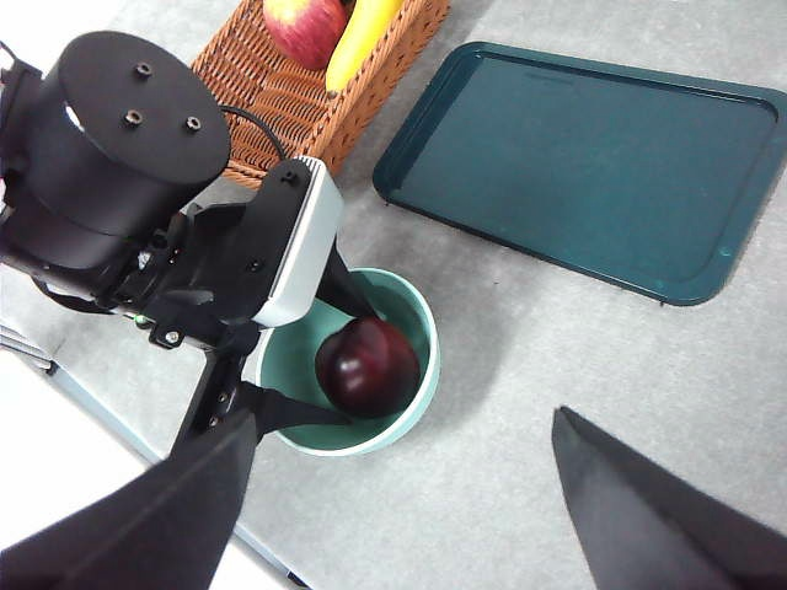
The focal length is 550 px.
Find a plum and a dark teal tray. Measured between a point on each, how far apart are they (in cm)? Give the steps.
Plum: at (368, 366), depth ≈ 30.3 cm
Dark teal tray: at (577, 161), depth ≈ 39.5 cm
Difference in the image plane ≈ 19.6 cm
Depth difference = 39.5 - 30.3 = 9.2 cm
Total distance = √(difference in the image plane² + depth difference²) = √(19.6² + 9.2²) = 21.7 cm
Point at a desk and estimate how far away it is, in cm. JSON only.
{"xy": [528, 370], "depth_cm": 34.8}
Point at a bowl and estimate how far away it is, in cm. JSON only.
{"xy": [290, 359], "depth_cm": 34.1}
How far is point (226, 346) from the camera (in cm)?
25.8
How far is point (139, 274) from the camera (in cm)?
22.5
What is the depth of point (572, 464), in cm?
10.9
